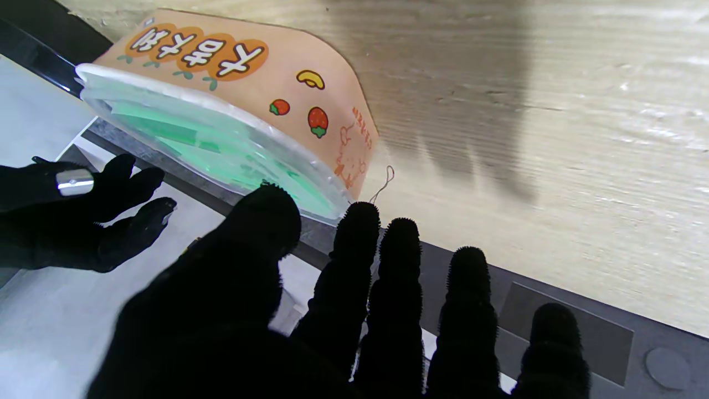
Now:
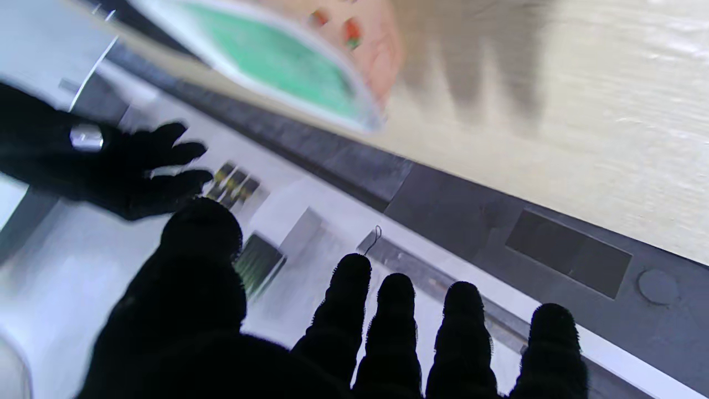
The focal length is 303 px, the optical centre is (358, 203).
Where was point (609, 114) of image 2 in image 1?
[588, 194]
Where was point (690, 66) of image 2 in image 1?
[668, 149]
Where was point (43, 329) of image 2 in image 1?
out of view
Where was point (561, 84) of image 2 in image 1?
[535, 165]
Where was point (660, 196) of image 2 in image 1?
[653, 273]
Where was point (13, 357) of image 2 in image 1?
out of view
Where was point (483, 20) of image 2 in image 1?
[449, 105]
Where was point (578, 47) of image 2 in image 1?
[548, 130]
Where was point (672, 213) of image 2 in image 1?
[668, 290]
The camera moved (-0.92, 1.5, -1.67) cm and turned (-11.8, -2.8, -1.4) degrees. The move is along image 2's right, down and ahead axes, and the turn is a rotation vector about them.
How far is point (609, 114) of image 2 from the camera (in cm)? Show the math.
Same point in image 1: (588, 194)
Lens distortion: small
Without the rotation = (588, 194) rotated by (11.8, 2.8, 1.4) degrees = (620, 135)
Parallax in y = 135 - 114 = 21 px
Pixels from centre = 135 - 203 = -68 px
Depth = (focal length * move down - pixels from centre * move ahead) / parallax = (303 * 1.5 - (-68) * (-1.67)) / 21 = (454.5 - 113.56) / 21 = 340.94 / 21 = 16.2 cm
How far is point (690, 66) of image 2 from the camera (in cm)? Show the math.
Same point in image 1: (668, 149)
Lens distortion: too large to triangulate
Estimated depth ≈ 11.6 cm
